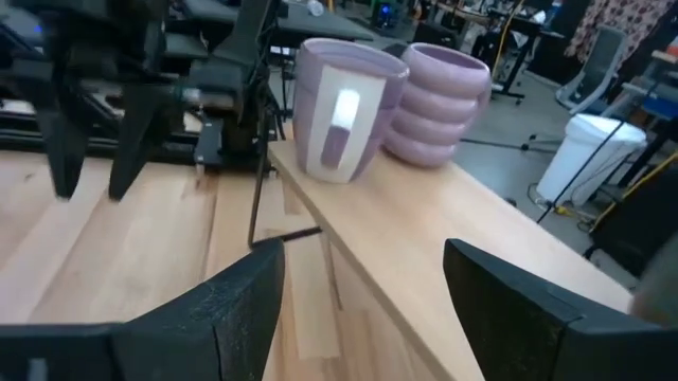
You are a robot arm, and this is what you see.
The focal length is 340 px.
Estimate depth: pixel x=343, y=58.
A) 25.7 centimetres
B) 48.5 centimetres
A

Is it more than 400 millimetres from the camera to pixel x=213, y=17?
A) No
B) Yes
B

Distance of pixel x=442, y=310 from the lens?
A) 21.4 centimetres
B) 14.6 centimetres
A

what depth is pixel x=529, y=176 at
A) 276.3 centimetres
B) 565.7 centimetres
A

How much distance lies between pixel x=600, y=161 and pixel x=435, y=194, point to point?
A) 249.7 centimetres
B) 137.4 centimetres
A

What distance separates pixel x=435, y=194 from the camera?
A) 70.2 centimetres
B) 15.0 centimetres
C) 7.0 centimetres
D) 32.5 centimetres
D

